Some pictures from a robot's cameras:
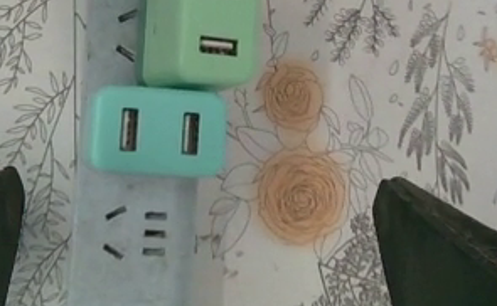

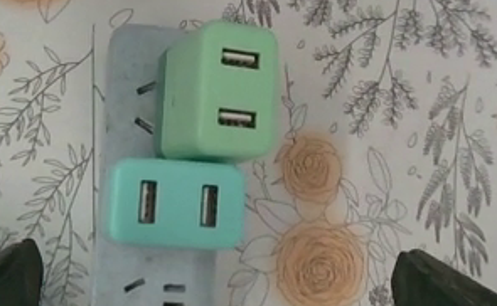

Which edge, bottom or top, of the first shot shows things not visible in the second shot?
bottom
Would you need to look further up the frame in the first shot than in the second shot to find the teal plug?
yes
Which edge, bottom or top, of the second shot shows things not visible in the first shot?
top
